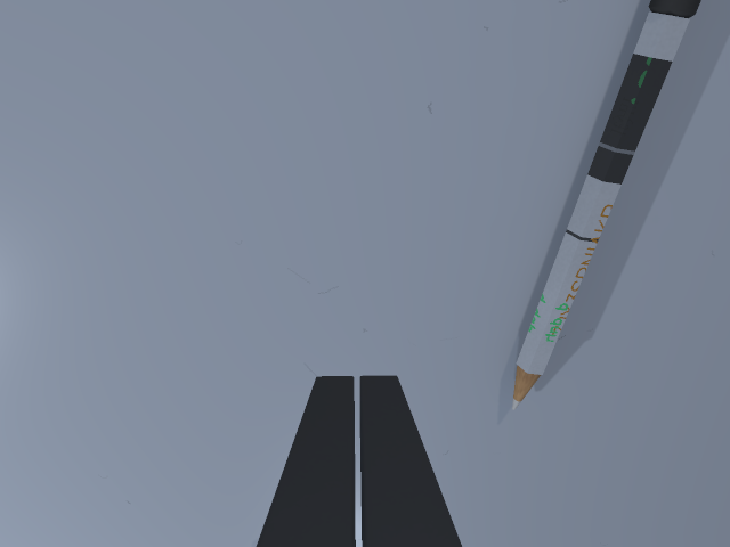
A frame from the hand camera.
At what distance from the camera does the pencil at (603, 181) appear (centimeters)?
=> I'd estimate 12.6 centimeters.
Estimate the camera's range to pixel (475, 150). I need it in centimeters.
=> Approximately 13.0 centimeters.
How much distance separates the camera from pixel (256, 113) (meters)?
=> Depth: 0.125 meters.
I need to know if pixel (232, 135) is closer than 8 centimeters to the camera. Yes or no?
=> no
